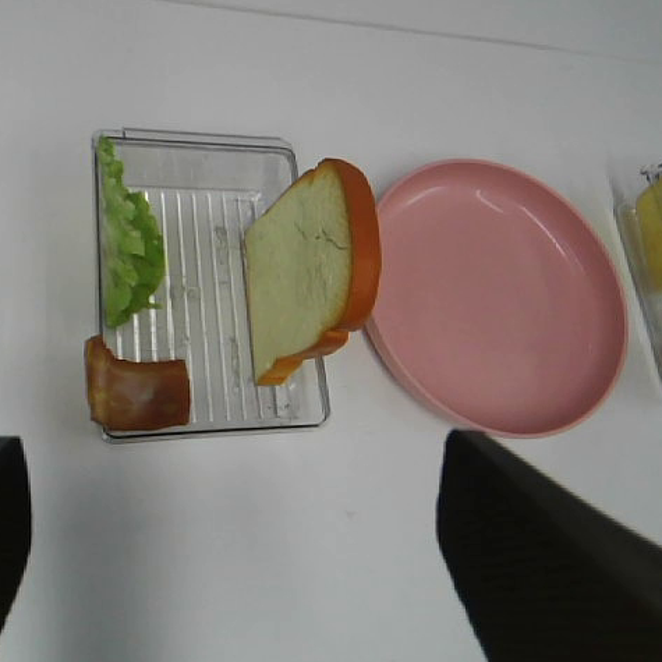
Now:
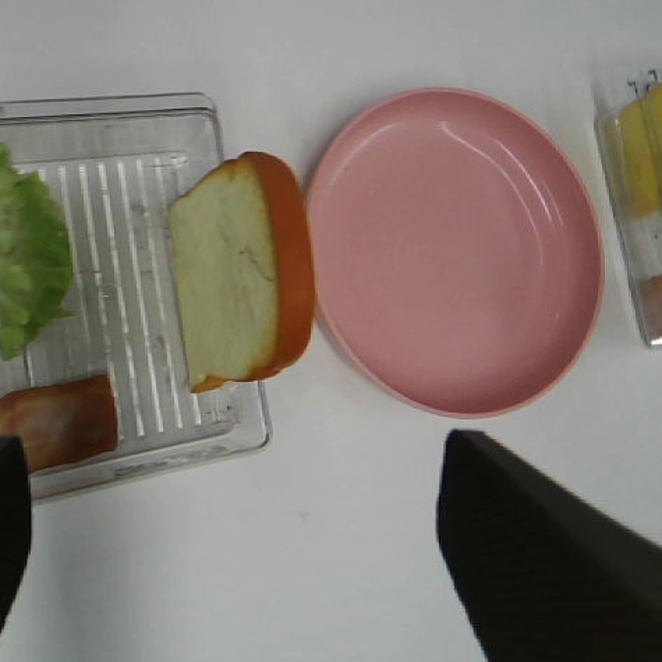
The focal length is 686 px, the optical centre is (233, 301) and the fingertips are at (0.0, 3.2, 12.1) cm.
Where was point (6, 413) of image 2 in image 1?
[107, 362]
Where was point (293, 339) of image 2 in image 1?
[361, 298]
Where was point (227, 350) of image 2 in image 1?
[298, 327]
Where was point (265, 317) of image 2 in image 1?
[338, 281]
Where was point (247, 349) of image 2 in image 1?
[318, 317]
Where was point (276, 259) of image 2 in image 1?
[351, 231]
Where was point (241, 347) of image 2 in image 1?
[312, 318]
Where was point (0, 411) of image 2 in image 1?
[105, 356]
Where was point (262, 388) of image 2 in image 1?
[323, 376]
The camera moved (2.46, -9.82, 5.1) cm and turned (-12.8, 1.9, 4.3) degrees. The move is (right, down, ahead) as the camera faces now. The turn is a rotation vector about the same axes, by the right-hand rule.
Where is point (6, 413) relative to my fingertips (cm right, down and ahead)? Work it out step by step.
Same point in image 1: (107, 362)
Lens distortion: small
Corrected for the turn = (107, 362) rotated by (12.8, -1.9, -4.3) degrees = (82, 218)
Shift in y = 218 - 413 = -195 px
Pixels from centre = 218 - 301 = -83 px
Depth = (focal length · move down - pixels from centre · move ahead) / shift = (686 · (-9.82) - (-83) · 5.1) / (-195) = (-6736.52 - (-423.3)) / (-195) = -6313.22 / (-195) = 32.4 cm
Right of the camera = (x - centre x) · depth / focal length = (6 - 233) · 32.4 / 686 = -10.7 cm
Down from the camera = (y - centre y) · depth / focal length = (413 - 301) · 32.4 / 686 = 5.3 cm
Offset = (right, down, depth) - fingertips = (-10.7, 5.3, 32.4) - (0.0, 3.2, 12.1) = (-10.7, 2.1, 20.3) cm
Between the fingers? no
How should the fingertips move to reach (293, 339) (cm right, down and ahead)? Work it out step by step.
Same point in image 1: (361, 298)
Lens distortion: small
Corrected for the turn = (361, 298) rotated by (12.8, -1.9, -4.3) degrees = (334, 133)
Shift in y = 133 - 339 = -206 px
Pixels from centre = 133 - 301 = -168 px
Depth = (focal length · move down - pixels from centre · move ahead) / shift = (686 · (-9.82) - (-168) · 5.1) / (-206) = (-6736.52 - (-856.8)) / (-206) = -5879.72 / (-206) = 28.5 cm
Right of the camera = (x - centre x) · depth / focal length = (293 - 233) · 28.5 / 686 = 2.5 cm
Down from the camera = (y - centre y) · depth / focal length = (339 - 301) · 28.5 / 686 = 1.6 cm
Offset = (right, down, depth) - fingertips = (2.5, 1.6, 28.5) - (0.0, 3.2, 12.1) = (2.5, -1.6, 16.4) cm
Between the fingers? no
